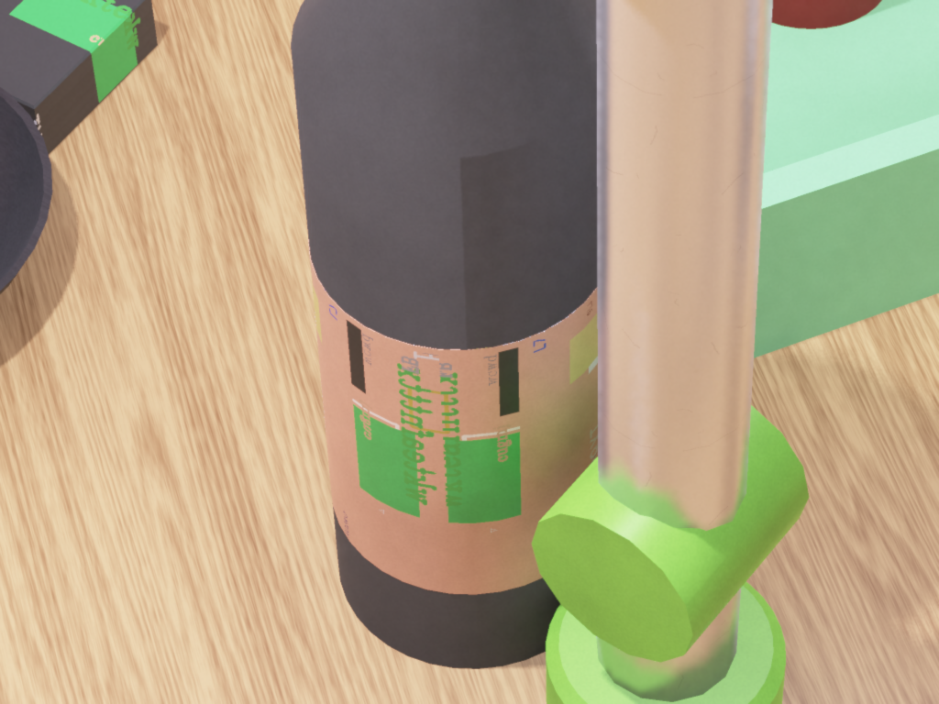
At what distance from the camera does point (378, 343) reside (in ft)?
2.940

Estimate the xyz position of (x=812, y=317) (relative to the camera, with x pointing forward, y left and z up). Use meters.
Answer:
(1.083, -0.117, 0.012)

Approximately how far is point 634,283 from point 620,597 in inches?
4.86

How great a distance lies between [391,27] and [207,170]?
1.109 ft

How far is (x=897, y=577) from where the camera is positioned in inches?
40.36

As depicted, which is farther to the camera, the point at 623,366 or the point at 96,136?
the point at 96,136

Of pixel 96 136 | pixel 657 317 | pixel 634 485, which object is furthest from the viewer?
pixel 96 136

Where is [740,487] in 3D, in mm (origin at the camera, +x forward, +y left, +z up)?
(894, -76, -38)

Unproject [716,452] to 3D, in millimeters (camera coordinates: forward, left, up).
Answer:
(869, -67, -27)

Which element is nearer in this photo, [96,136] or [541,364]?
[541,364]

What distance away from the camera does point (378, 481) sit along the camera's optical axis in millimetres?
947

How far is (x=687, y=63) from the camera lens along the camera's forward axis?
75.3cm

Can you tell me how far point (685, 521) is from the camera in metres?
0.887

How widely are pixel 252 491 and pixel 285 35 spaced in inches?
8.52

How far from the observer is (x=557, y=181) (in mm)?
850

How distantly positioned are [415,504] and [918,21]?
1.136 feet

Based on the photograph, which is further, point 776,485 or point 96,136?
point 96,136

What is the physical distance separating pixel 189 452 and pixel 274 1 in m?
0.219

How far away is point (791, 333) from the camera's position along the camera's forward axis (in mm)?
1085

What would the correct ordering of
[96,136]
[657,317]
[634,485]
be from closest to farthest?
[657,317], [634,485], [96,136]

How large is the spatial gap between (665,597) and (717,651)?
2.38 inches

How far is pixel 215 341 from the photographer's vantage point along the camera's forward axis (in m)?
1.097

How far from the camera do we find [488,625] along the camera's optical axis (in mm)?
989
